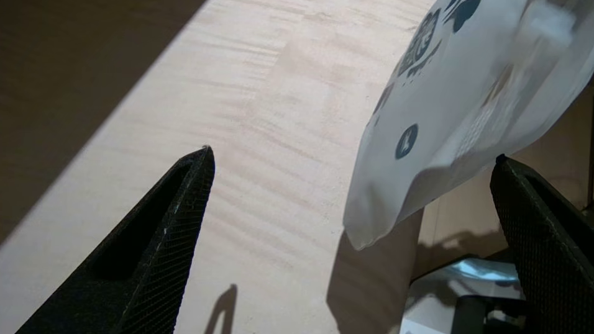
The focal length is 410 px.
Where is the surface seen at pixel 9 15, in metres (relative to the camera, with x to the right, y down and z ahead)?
(-0.221, -0.116, 0.327)

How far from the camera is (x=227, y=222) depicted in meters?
0.230

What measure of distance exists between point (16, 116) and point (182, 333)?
0.183m

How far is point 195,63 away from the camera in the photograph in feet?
0.997

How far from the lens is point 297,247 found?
0.730ft

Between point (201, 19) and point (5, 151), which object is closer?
point (5, 151)

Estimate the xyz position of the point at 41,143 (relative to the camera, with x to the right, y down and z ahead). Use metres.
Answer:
(-0.156, -0.014, 0.257)

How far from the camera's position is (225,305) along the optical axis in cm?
20.3

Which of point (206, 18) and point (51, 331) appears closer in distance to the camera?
point (51, 331)

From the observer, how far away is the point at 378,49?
32.1 cm

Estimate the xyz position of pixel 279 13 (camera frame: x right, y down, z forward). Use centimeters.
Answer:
(-1.4, -12.8, 34.2)

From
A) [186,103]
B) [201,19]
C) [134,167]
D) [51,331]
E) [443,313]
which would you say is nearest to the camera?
[51,331]

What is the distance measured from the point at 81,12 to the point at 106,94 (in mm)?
98

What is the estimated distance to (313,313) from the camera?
0.203 meters

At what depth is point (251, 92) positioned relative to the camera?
28.8cm

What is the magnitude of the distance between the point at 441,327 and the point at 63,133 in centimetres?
67.0

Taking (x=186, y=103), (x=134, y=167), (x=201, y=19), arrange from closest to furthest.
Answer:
(x=134, y=167) → (x=186, y=103) → (x=201, y=19)

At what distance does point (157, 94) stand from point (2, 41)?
0.129 meters

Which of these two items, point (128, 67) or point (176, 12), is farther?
point (176, 12)

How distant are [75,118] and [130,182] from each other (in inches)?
2.59

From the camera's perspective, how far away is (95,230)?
225 mm

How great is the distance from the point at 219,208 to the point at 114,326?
0.167 metres

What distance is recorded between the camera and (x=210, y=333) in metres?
0.195
